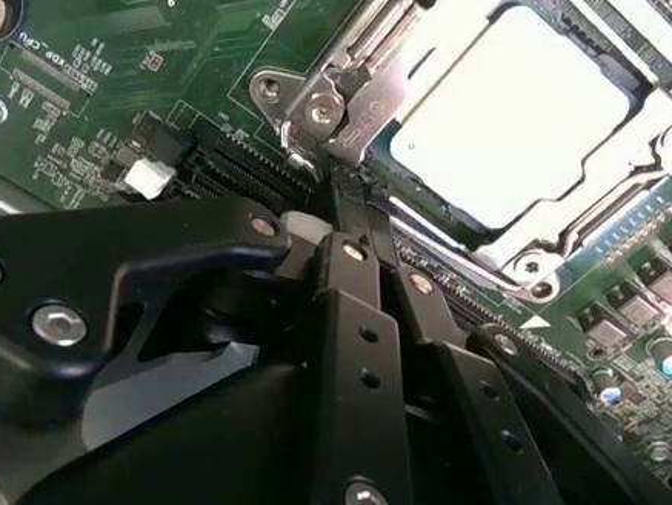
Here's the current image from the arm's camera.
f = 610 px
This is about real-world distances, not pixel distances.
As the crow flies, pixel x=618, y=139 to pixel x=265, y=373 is 4 inches.
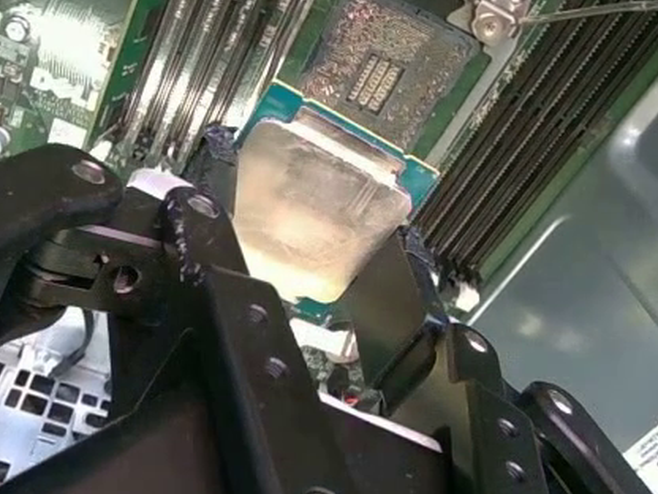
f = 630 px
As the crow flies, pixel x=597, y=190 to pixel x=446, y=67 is 3 inches.
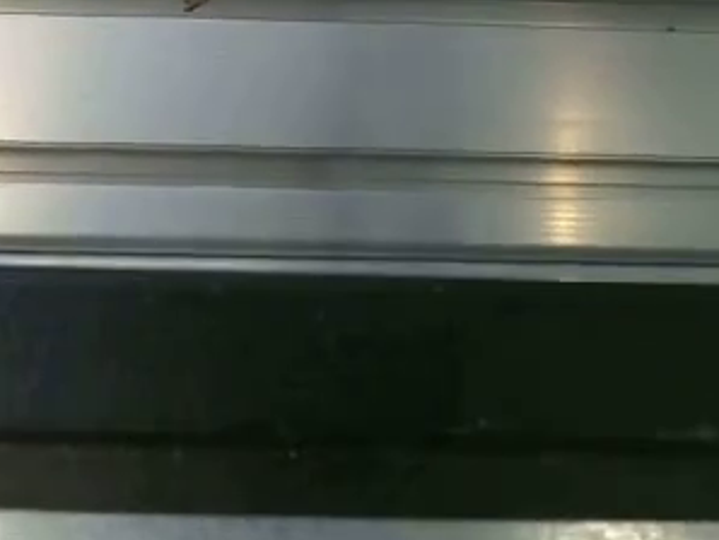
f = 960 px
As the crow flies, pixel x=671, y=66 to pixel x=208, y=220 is 5 inches.
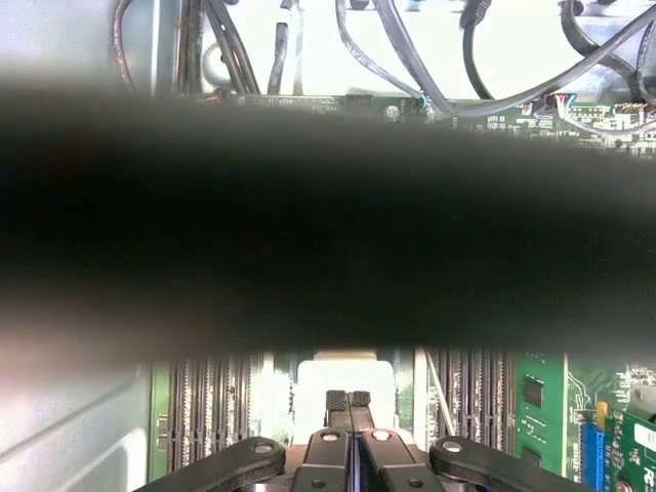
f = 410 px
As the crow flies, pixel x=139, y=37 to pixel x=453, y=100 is 6 inches.
